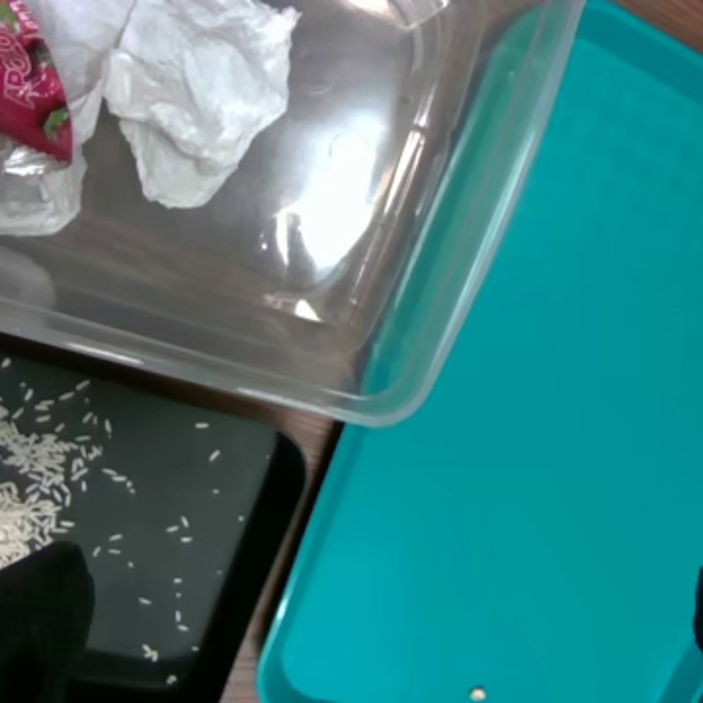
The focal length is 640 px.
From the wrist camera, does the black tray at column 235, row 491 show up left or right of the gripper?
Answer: Left.
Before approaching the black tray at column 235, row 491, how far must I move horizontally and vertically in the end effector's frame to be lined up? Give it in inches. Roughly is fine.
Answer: Left 3 inches, down 5 inches.
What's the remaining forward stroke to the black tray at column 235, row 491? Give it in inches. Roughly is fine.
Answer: 7 inches.
